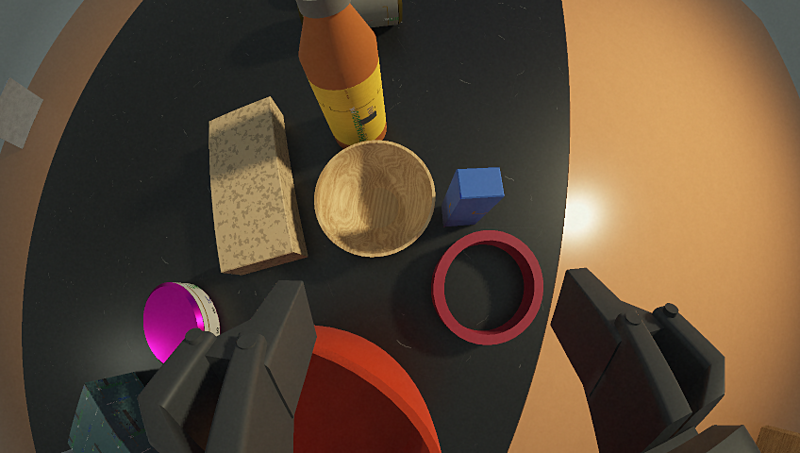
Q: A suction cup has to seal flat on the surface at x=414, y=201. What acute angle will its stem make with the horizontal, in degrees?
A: 42°.
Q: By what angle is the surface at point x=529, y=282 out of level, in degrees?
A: 89°.
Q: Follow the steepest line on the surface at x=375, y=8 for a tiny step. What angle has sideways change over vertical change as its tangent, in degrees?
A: 16°.
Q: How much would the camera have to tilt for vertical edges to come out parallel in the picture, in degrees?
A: 79°.
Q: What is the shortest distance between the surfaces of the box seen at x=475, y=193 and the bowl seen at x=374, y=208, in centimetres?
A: 1 cm.
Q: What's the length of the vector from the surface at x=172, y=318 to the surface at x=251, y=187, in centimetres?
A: 15 cm.
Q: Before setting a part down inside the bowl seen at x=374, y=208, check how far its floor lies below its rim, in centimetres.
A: 4 cm.
